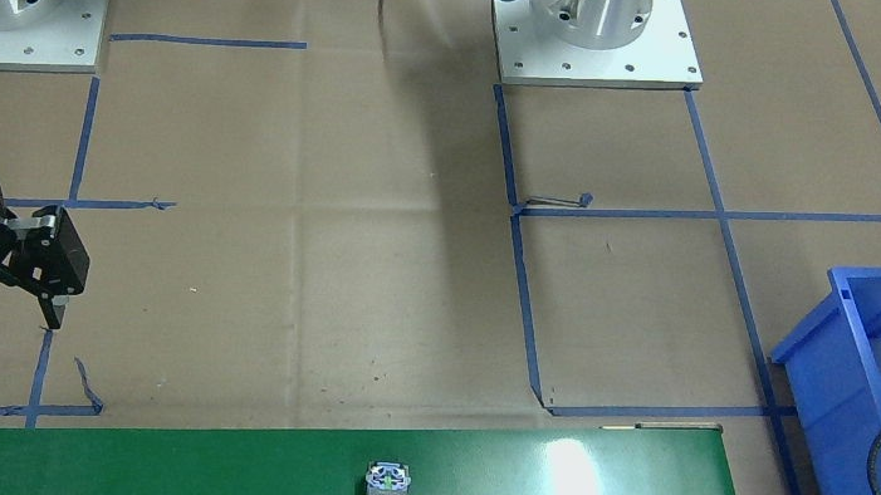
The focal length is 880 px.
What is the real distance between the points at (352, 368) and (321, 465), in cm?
14.6
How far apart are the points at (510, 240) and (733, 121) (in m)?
0.34
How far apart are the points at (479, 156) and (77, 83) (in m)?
0.49
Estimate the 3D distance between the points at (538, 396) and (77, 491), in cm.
44.1
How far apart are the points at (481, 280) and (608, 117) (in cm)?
28.5
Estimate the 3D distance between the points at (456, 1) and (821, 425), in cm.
66.2
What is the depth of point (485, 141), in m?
1.03
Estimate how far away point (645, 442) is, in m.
0.78
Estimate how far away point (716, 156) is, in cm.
103.9
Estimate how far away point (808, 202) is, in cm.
100.7
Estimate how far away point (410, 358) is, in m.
0.89
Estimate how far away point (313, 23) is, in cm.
111.0
